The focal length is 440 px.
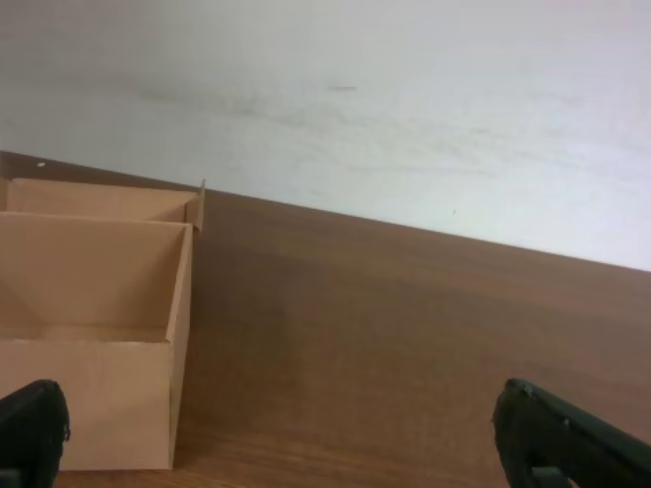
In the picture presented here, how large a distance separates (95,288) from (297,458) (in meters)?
0.199

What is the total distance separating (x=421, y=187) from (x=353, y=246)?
0.447 ft

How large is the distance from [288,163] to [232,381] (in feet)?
1.190

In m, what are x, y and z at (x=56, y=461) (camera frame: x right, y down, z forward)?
(-0.057, 0.046, 0.087)

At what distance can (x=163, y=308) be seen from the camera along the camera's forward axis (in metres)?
0.352

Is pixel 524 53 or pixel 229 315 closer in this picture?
pixel 229 315

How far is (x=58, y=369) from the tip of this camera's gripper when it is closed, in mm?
168

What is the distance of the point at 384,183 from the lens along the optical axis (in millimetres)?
618

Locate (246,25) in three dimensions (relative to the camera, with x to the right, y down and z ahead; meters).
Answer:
(-0.099, -0.272, 0.539)

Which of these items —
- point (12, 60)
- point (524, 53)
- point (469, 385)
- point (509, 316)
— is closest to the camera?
point (469, 385)

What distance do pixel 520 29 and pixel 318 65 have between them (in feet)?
0.765

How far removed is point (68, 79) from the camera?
592mm

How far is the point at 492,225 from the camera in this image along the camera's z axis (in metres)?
0.631

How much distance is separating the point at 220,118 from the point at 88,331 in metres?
0.357

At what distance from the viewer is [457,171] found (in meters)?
0.600

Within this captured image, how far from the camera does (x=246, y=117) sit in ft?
1.945

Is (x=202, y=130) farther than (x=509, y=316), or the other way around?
(x=202, y=130)

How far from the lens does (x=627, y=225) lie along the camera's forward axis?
2.006 feet

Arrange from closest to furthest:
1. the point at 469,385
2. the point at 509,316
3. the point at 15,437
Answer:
the point at 15,437 < the point at 469,385 < the point at 509,316

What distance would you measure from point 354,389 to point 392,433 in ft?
0.144

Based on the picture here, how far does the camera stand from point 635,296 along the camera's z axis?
1.868 feet

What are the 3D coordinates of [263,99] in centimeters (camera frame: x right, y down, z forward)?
(-8.3, -19.2, 58.0)

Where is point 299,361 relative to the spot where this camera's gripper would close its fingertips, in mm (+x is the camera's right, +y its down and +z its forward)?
(-13, 62, 266)

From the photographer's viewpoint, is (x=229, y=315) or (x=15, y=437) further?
(x=229, y=315)

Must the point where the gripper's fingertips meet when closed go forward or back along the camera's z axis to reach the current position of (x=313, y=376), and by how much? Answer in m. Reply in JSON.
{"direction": "forward", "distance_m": 0.254}

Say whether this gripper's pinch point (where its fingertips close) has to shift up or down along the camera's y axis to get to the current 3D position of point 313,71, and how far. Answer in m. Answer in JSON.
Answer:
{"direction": "up", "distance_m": 0.252}

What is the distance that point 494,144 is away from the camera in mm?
579
